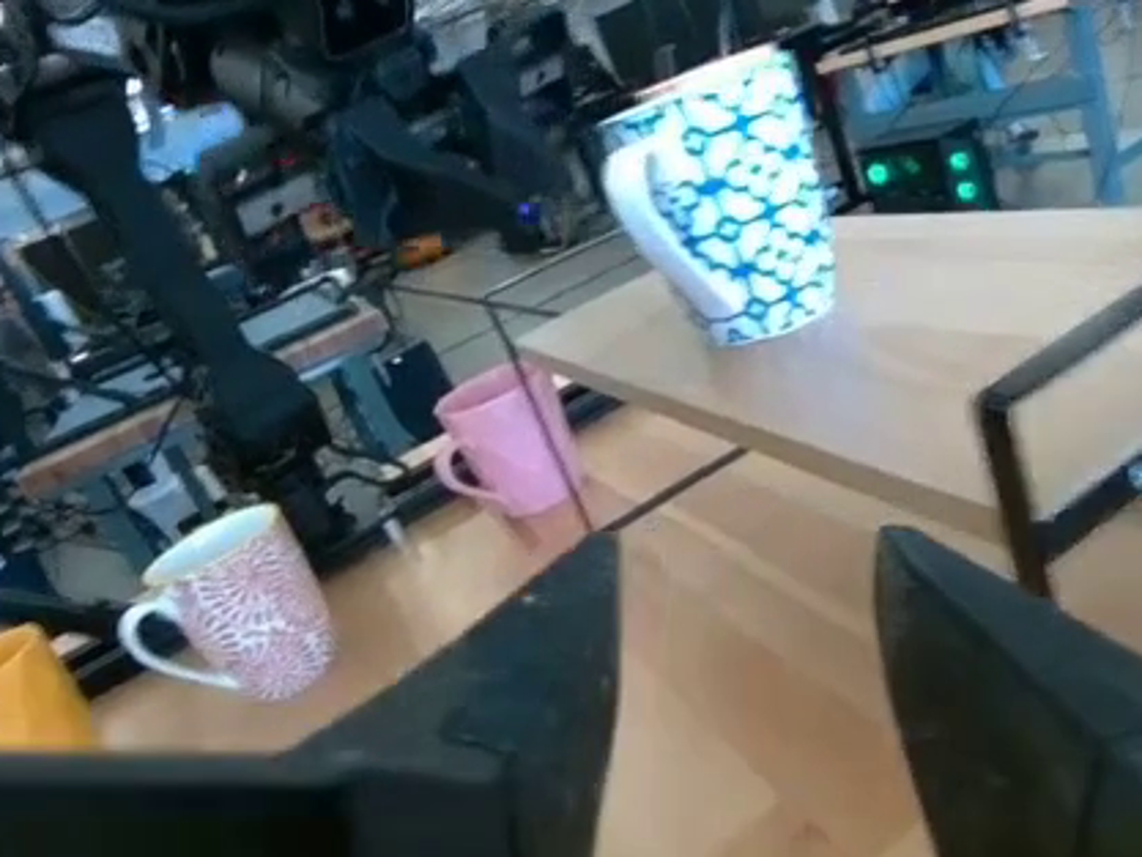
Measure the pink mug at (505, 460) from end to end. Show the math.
Real size ~ 11.4 cm
Endpoints: (478, 375), (522, 513)
Size in the image = sqrt((522 - 478)**2 + (513 - 375)**2) = 145 px
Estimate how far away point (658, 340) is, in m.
0.431
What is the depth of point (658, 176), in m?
0.348
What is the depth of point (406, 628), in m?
0.586
